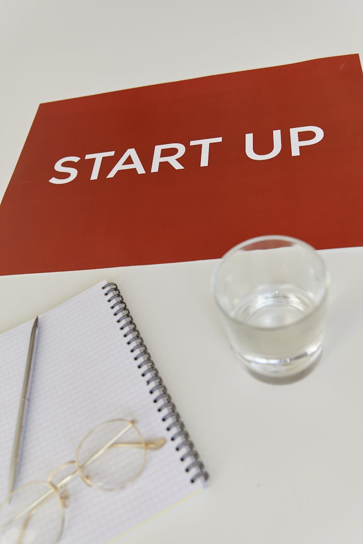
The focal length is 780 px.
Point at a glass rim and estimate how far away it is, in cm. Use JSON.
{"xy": [265, 239], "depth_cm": 56.8}
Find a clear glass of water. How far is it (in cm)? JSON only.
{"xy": [273, 305], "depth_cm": 59.3}
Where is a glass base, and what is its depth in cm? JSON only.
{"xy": [283, 368], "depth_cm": 56.1}
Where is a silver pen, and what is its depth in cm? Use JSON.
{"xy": [23, 407], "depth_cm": 58.6}
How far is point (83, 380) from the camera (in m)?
0.598
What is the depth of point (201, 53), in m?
0.862
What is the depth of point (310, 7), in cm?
86.9
